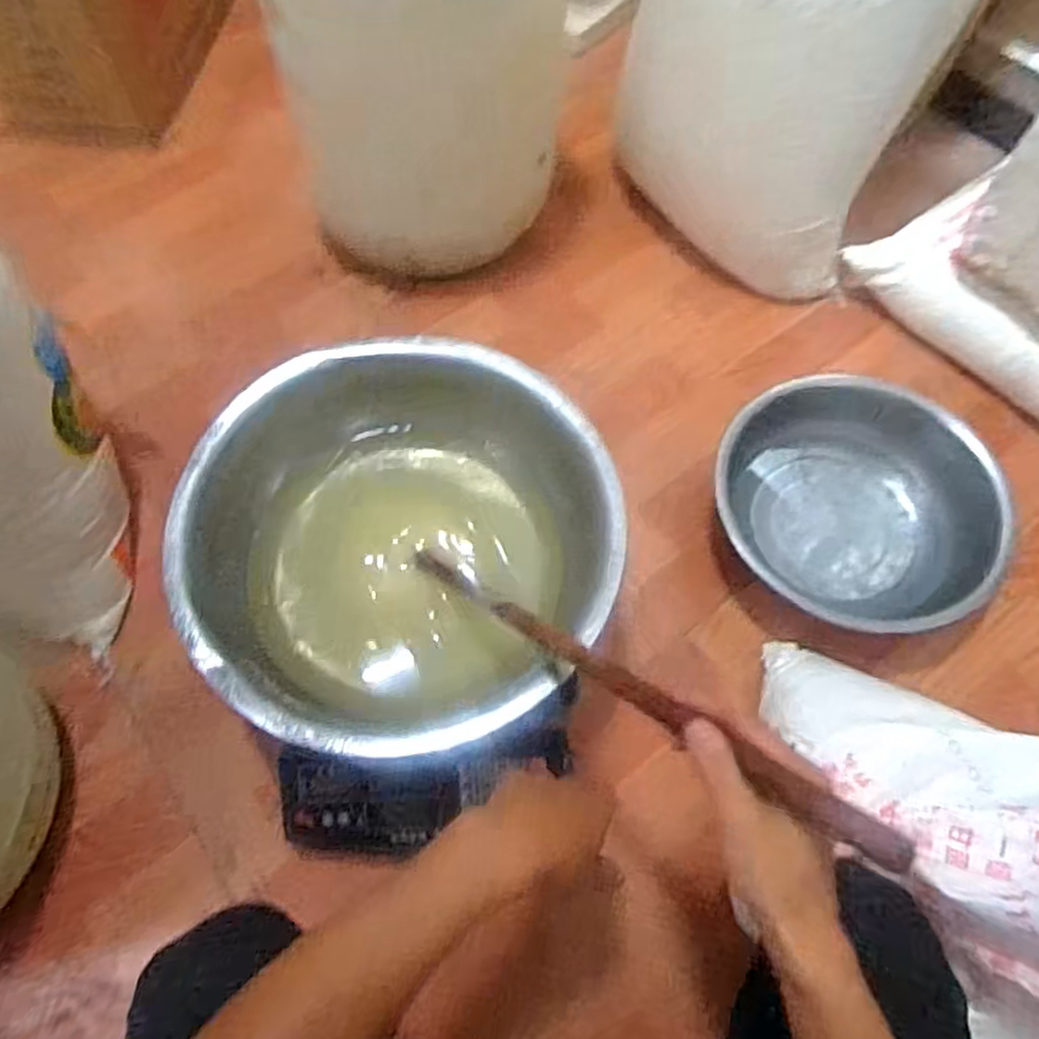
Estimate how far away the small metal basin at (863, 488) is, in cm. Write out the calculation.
Opposite edges: (715, 503), (1014, 505)
Real size ≈ 38.2 cm
Size in pixels = √((1014 - 715)² + (505 - 503)²) = 299 px
Focal length ≈ 740 px
Distance from the camera = focal length × real size / size in pixels = 740 × 38.2 / 299 = 94.5 cm
